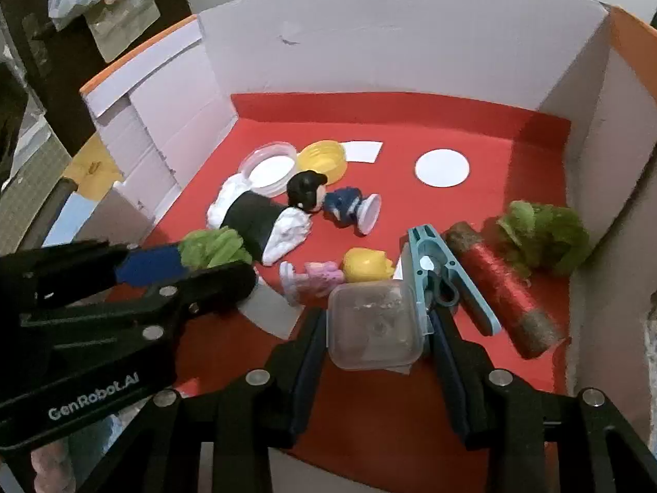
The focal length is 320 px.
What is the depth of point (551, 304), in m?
0.126
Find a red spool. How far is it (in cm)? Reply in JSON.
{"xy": [504, 291], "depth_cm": 12.1}
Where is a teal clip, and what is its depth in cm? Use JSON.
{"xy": [449, 278], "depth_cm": 13.3}
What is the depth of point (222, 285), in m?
0.126
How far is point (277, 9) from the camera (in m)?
0.162
